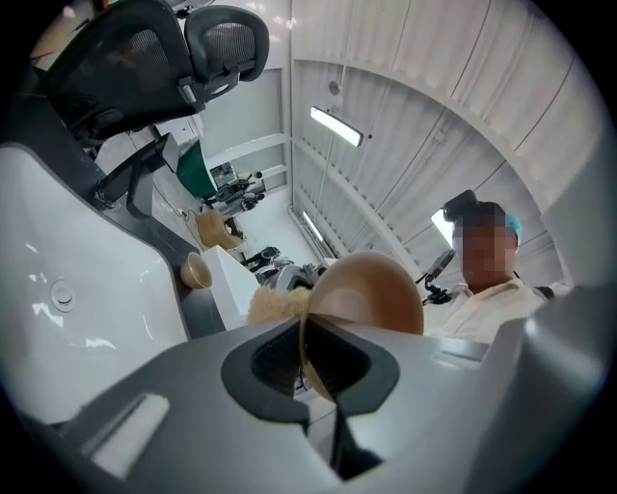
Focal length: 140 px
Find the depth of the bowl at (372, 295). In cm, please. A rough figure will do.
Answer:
14
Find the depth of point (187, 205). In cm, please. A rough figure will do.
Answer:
228
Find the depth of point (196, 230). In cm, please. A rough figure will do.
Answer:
230
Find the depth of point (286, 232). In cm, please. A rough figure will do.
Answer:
463
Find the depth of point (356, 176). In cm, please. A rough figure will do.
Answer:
235
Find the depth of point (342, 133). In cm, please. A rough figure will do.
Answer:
169
